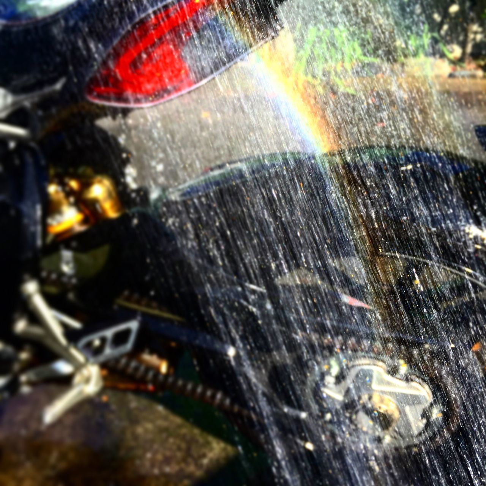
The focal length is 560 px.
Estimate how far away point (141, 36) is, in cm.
83.7
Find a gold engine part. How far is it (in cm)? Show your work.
Pixel: (81, 204)
Edges: (47, 218), (116, 190)
Size in the image = √((116 − 47)² + (218 − 190)²) = 74 px
Actual size ≈ 11.0 cm
Depth = focal length × actual size ÷ size in the image = 560 × 11.0 ÷ 74 = 83.2 cm
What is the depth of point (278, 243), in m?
1.093
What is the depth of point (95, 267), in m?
0.825
